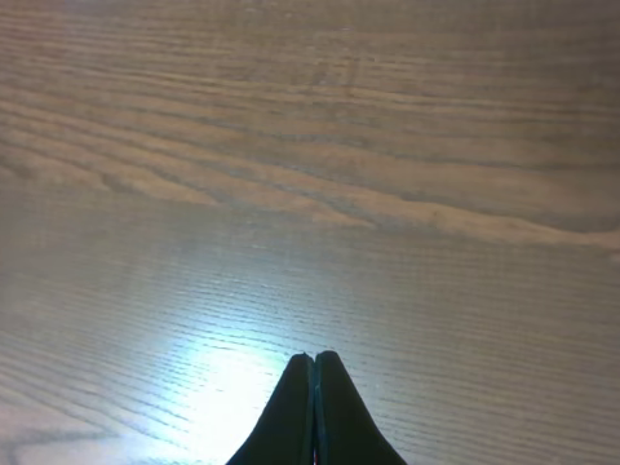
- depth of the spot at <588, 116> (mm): 246
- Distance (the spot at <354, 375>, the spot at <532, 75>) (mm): 218
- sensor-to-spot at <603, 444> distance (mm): 243
